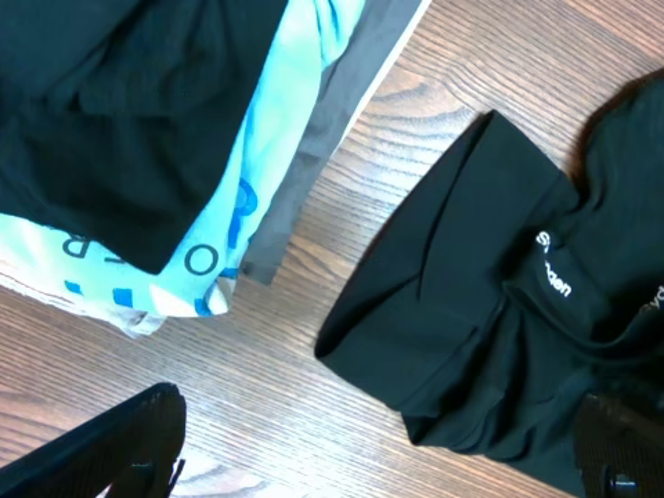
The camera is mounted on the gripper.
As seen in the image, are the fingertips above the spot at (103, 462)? yes
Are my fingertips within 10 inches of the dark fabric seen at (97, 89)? yes
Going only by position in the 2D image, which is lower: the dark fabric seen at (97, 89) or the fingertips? the fingertips
